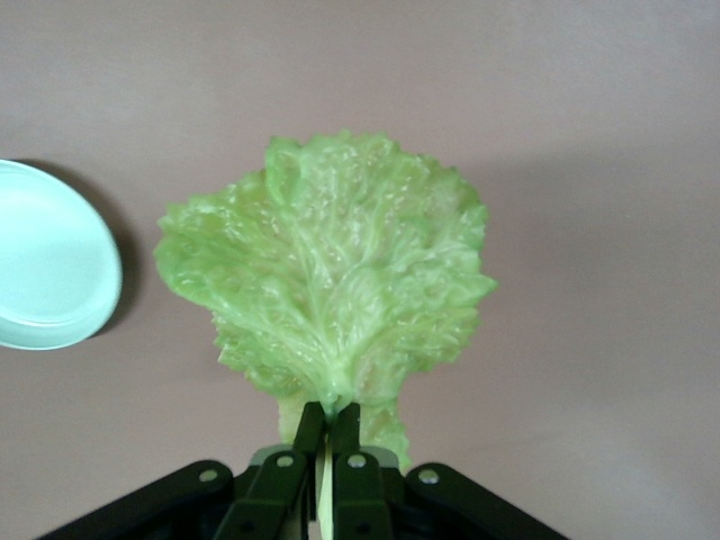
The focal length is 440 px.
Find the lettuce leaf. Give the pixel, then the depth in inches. (332,280), 5.9 inches
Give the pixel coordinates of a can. There isn't a can in this view.
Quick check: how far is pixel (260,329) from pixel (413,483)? 2.8 inches
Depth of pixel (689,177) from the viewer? 17.7 inches
